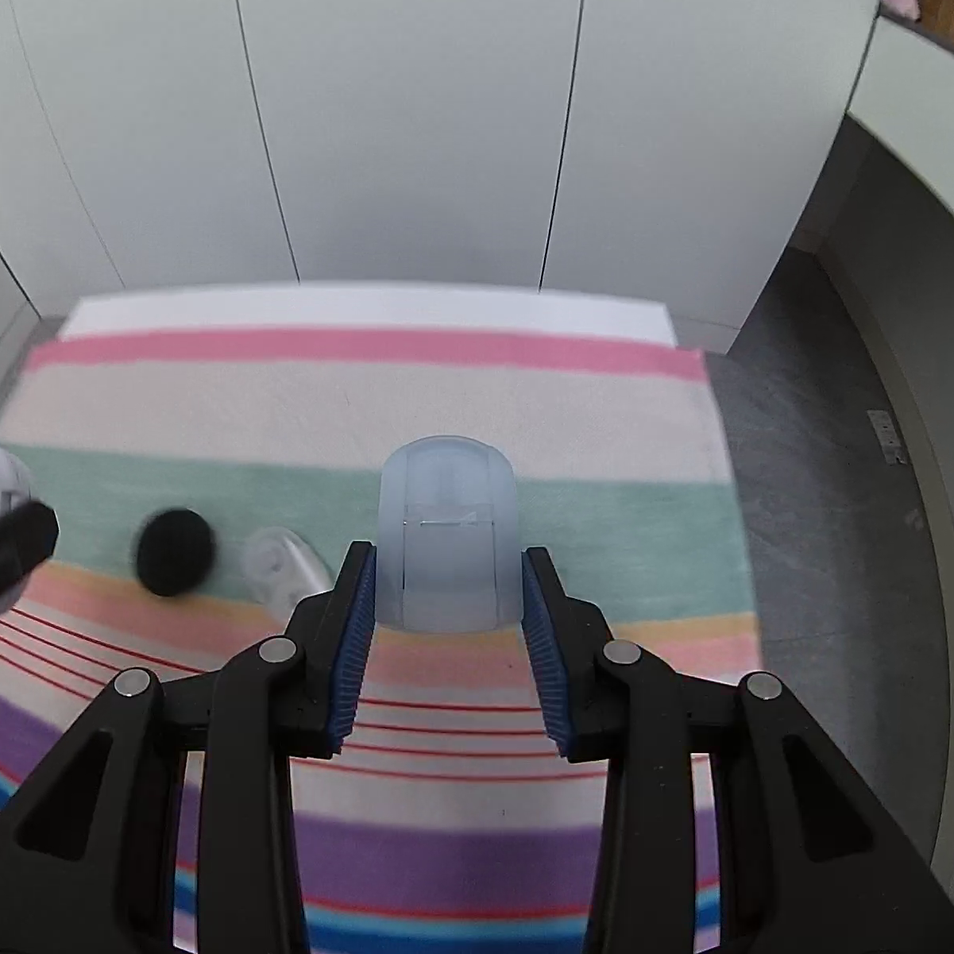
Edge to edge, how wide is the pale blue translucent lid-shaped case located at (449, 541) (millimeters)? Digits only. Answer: 40
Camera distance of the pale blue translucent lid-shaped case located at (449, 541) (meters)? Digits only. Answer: 0.13
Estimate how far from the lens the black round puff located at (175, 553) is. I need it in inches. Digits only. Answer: 10
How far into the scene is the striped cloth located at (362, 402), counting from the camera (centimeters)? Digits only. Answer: 31
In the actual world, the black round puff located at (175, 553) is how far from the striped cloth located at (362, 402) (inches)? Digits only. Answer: 6
